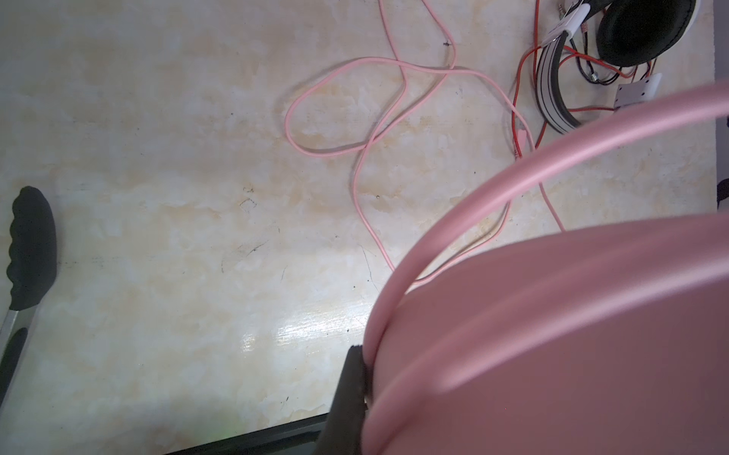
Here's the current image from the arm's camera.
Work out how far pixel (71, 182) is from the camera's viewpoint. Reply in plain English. Along the camera's viewing axis, pixel (71, 182) is 230 mm out.
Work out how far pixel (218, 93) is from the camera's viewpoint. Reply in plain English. Along the camera's viewing axis, pixel (218, 93) is 261 mm out.
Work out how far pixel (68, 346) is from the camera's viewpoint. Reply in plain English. Along the camera's viewing axis, pixel (68, 346) is 231 mm out.
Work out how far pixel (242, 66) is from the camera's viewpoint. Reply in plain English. Along the camera's viewing axis, pixel (242, 66) is 266 mm out.
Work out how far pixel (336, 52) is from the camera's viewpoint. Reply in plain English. Along the camera's viewing axis, pixel (336, 52) is 292 mm out.
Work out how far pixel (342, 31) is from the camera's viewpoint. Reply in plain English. Along the camera's viewing axis, pixel (342, 31) is 293 mm out.
